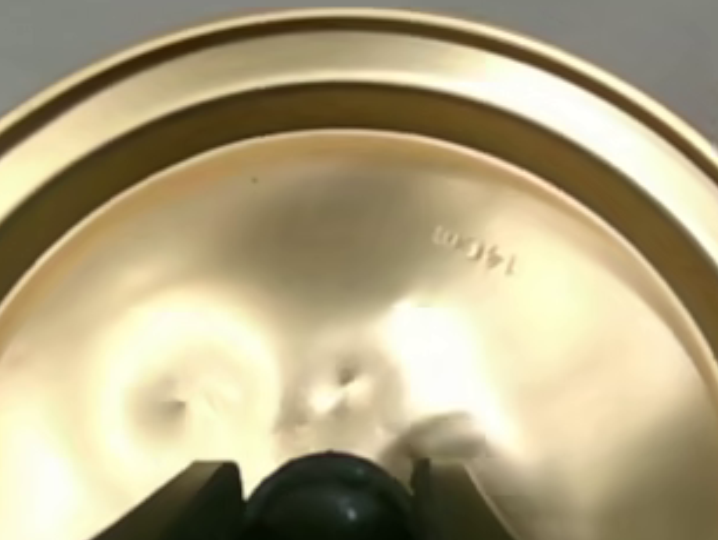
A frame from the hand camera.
Is the spot at pixel (170, 456) more than 30 centimeters from where the picture was taken? no
Compute the depth of the lid at pixel (599, 388) in camera coordinates. Measure in cm. No need to be exact. Answer in a sentence. Seen from the camera, the lid at pixel (599, 388) lies at a depth of 15 centimeters.
How far from the camera would you say the spot at pixel (381, 524) is? Measure in cm. No need to be exact. Answer in a sentence. The camera is separated from the spot at pixel (381, 524) by 12 centimeters.
Estimate depth: the spot at pixel (322, 224). Measure in cm. No need to be exact. Answer in a sentence. The depth of the spot at pixel (322, 224) is 16 centimeters.
What distance is there between the lid at pixel (599, 388) and the spot at pixel (170, 456)? Measure in cm. No need to be exact. Answer in a sentence. Between the lid at pixel (599, 388) and the spot at pixel (170, 456), the distance is 7 centimeters.
Which is nearest the camera out of the spot at pixel (482, 517) and the spot at pixel (543, 334)? Answer in a sentence. Comparing the spot at pixel (482, 517) and the spot at pixel (543, 334), the smaller distance from the camera belongs to the spot at pixel (482, 517).
So how far away from us is the spot at pixel (458, 116) in this picture? Measure in cm. No need to be exact. Answer in a sentence. The camera sees the spot at pixel (458, 116) at a depth of 15 centimeters.
Can you tell how far the spot at pixel (622, 135) is from the camera? Measure in cm. No need to be exact. Answer in a sentence. From the lens, the spot at pixel (622, 135) is about 15 centimeters away.
